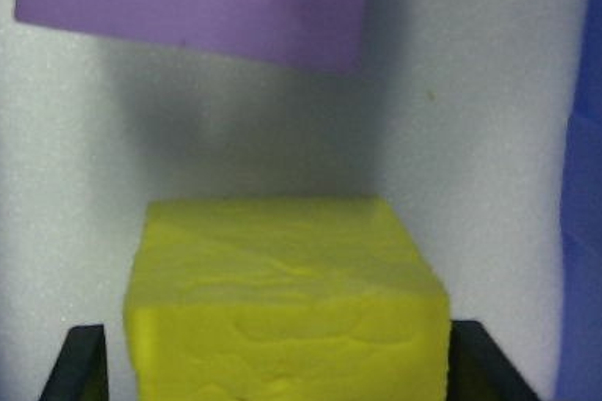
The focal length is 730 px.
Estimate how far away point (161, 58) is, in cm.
18.5
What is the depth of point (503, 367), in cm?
12.5
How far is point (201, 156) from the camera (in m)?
0.191
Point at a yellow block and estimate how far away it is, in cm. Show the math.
Position in the image: (283, 335)
Opposite edges: (126, 334), (448, 334)
Apparent size = 448 − 126 = 322 px
Real size ≈ 6.1 cm
Depth = focal length × real size / apparent size = 730 × 6.1 / 322 = 13.8 cm
